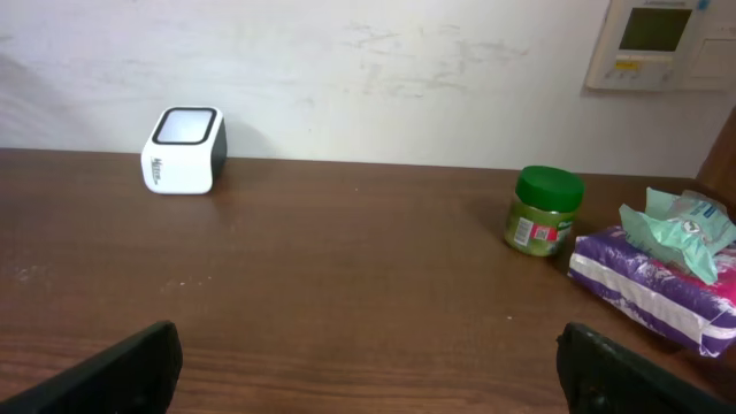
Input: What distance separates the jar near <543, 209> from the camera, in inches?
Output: 15.1 in.
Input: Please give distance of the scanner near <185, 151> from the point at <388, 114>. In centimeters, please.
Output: 29.8 cm.
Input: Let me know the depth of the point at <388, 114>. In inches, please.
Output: 23.1 in.
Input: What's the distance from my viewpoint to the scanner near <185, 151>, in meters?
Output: 0.486 m.
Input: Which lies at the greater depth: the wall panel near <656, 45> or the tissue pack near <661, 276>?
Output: The wall panel.
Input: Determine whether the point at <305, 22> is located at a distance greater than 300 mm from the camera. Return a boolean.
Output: True
